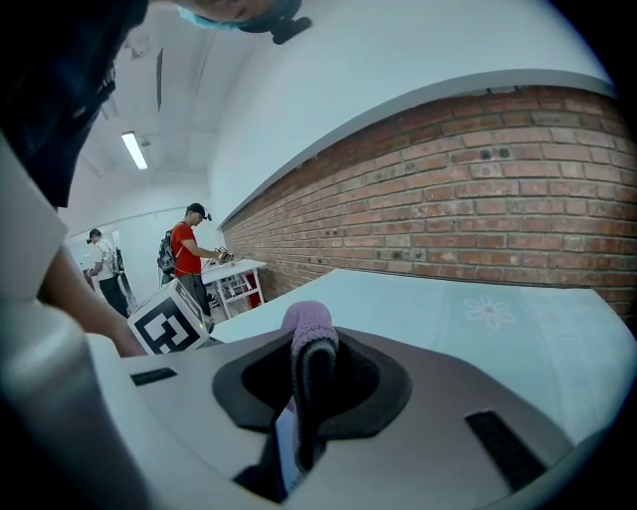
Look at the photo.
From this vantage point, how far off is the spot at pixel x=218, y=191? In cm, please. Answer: 220.9 centimeters.
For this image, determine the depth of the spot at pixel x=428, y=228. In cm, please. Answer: 49.9 centimeters.
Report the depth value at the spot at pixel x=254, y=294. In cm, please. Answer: 154.1 centimeters.
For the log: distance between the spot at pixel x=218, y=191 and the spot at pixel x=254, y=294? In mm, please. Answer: 1938 millimeters.
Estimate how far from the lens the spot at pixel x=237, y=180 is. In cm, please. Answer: 145.0 centimeters.
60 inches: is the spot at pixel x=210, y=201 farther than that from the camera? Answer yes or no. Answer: Yes.
